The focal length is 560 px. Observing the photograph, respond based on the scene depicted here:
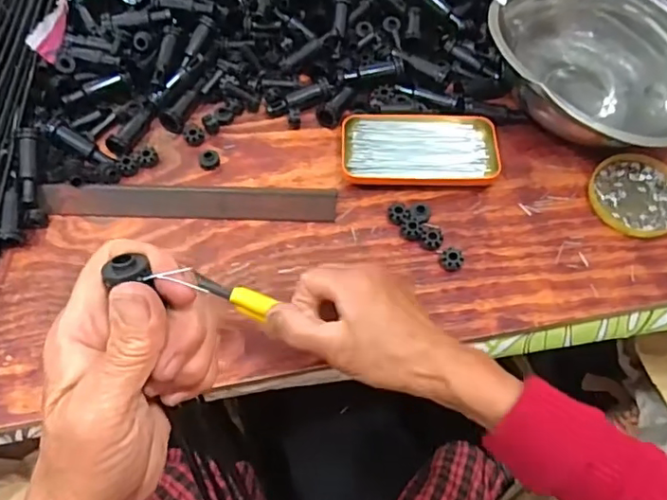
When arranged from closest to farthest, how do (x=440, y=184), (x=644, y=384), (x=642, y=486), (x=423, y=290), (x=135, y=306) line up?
1. (x=135, y=306)
2. (x=642, y=486)
3. (x=423, y=290)
4. (x=440, y=184)
5. (x=644, y=384)

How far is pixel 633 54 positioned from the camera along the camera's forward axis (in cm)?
57.2

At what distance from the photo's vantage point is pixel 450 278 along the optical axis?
482mm

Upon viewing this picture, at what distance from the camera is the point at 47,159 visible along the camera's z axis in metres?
0.502

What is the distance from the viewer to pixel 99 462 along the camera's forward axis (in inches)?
8.50

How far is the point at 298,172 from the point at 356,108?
0.310 ft

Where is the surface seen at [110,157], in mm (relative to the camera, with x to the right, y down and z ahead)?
(-213, -88, 533)

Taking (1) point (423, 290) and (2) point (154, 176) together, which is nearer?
(1) point (423, 290)

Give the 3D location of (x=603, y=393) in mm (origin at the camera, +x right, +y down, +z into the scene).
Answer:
(442, 235, 917)

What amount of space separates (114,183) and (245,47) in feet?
0.633

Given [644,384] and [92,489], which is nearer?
[92,489]

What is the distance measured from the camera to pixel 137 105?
55.8 cm

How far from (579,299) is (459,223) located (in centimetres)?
12.0

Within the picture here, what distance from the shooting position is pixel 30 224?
48.9 cm

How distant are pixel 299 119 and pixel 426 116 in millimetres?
128

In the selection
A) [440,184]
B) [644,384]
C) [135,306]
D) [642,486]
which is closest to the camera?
[135,306]

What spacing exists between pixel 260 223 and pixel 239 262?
0.140ft

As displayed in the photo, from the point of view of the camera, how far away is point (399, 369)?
34.5 centimetres

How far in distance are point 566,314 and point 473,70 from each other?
0.904 feet

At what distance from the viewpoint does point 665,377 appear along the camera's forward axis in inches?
26.93

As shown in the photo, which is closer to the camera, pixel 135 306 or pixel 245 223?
pixel 135 306

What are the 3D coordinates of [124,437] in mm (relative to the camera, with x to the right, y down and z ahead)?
(-82, 74, 221)

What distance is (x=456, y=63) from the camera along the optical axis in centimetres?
58.7
